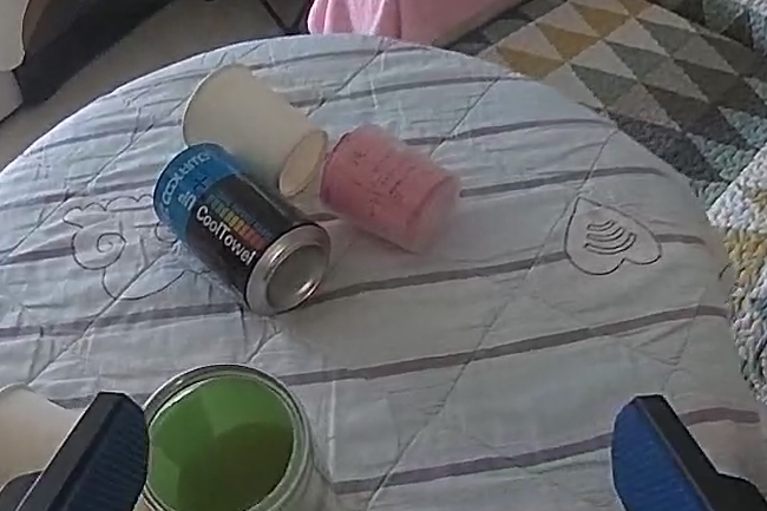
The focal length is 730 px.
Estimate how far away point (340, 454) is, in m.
0.375
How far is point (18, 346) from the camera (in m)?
0.438
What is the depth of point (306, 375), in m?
0.412
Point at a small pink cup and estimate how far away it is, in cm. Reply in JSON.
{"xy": [379, 183], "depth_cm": 44.0}
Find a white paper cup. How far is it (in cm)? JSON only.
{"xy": [19, 433], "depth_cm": 32.3}
